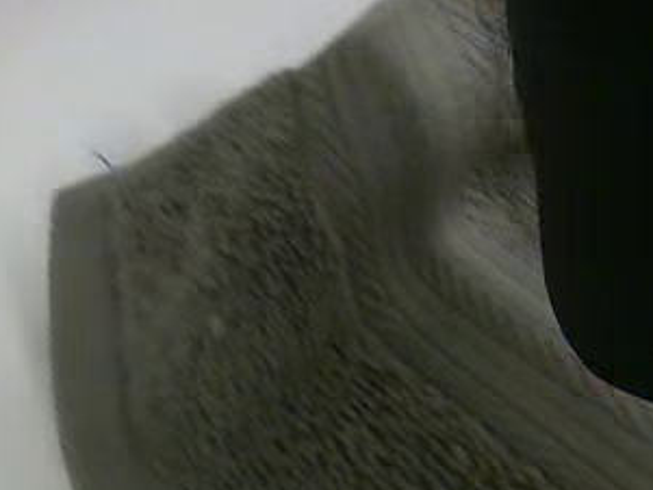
Depth reading at pixel [83, 321]? Tell me briefly.
I'd estimate 9.6 inches.
Pixel [24, 413] vs pixel [81, 89]: is the first one nearer the camera? Reply YES or NO.
YES
How far apart are pixel [83, 321] and pixel [68, 94] in real space, point to point? Tell me briefly.
About 5.7 inches apart.
